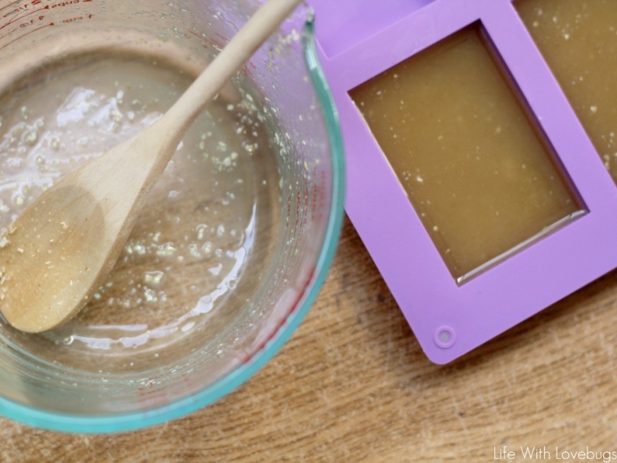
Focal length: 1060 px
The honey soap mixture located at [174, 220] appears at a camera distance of 378 mm.
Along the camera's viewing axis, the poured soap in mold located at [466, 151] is 382 mm out.
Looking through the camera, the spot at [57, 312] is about 359 mm away.
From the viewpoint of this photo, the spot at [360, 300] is 385 mm away.
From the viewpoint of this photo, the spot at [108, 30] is 378 mm away.
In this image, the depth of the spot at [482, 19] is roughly 373 mm.
